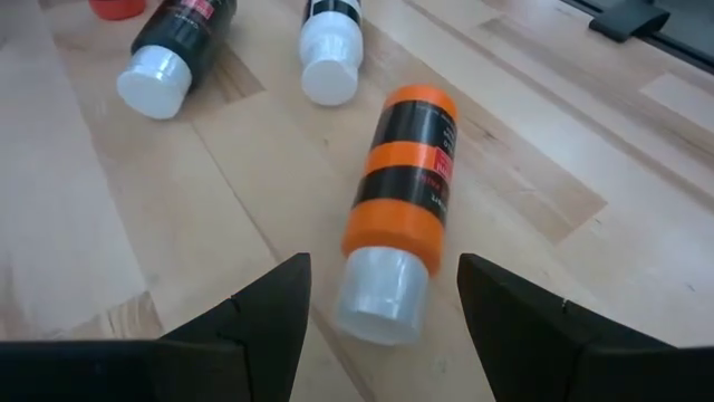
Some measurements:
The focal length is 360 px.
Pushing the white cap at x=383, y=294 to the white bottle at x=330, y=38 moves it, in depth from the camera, farther
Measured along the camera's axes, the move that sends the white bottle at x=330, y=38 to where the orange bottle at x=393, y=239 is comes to 1 inch right, 4 inches down and 3 inches back.
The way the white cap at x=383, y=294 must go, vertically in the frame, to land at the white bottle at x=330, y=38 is up.
